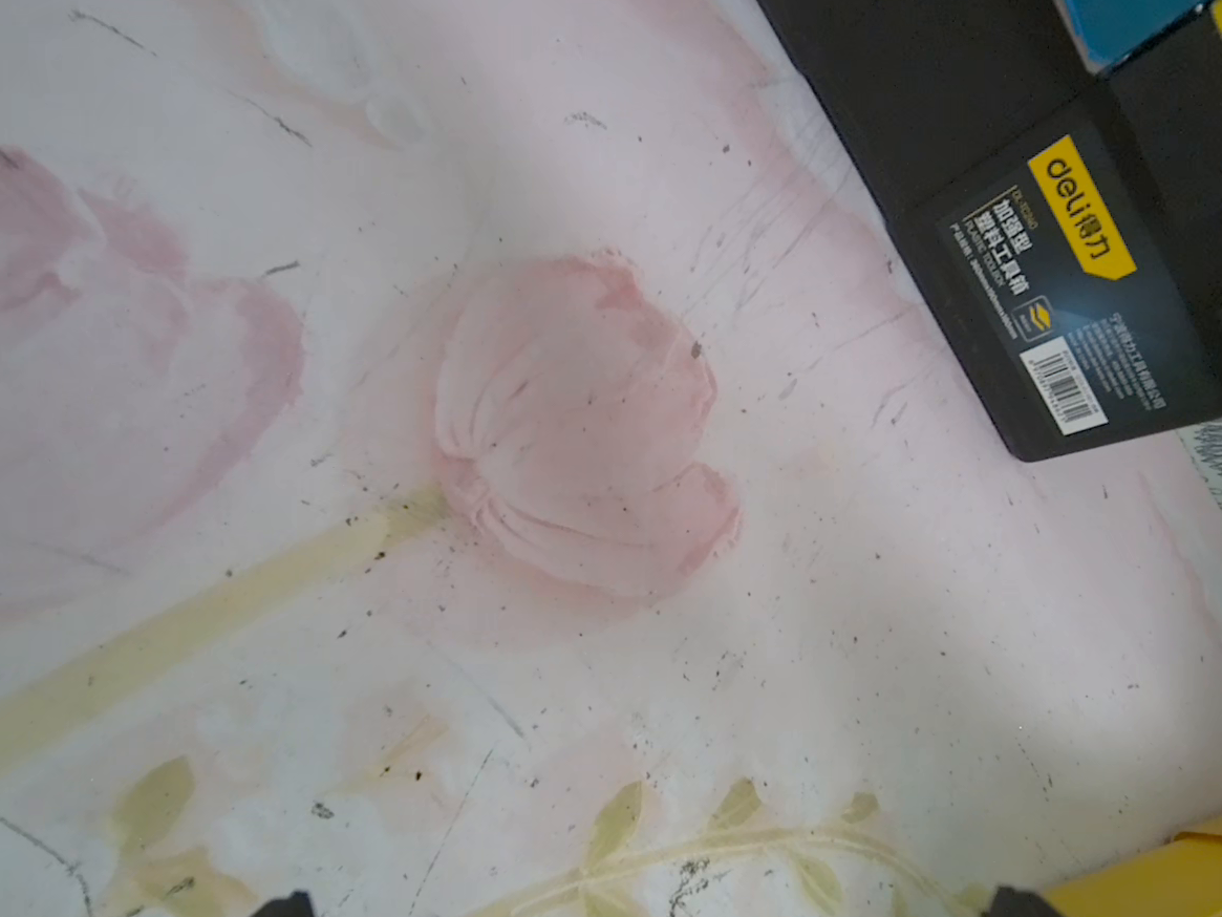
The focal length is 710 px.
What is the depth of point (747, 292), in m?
0.275
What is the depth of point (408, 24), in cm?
21.8
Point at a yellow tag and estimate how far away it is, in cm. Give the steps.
Pixel: (1060, 172)
Opposite edges: (1048, 147), (1115, 279)
Apparent span = sqrt((1115 - 1048)^2 + (279 - 147)^2) = 148 px
Physical span: about 5.3 cm
Distance = focal length * physical span / apparent span = 710 * 5.3 / 148 = 25.4 cm
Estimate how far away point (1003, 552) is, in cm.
33.4
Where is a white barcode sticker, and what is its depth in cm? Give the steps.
Pixel: (1054, 368)
Opposite edges: (1041, 345), (1085, 429)
Apparent span = sqrt((1085 - 1041)^2 + (429 - 345)^2) = 95 px
Physical span: about 4.1 cm
Distance = focal length * physical span / apparent span = 710 * 4.1 / 95 = 30.6 cm
